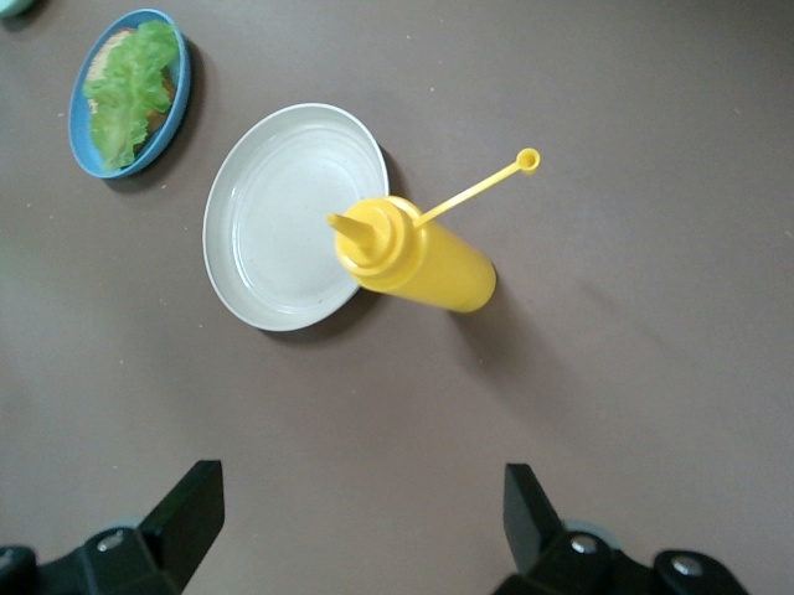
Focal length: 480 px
Reaching the cream-white plate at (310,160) means the fingers travel 0.066 m left, 0.152 m up and 0.284 m forward.
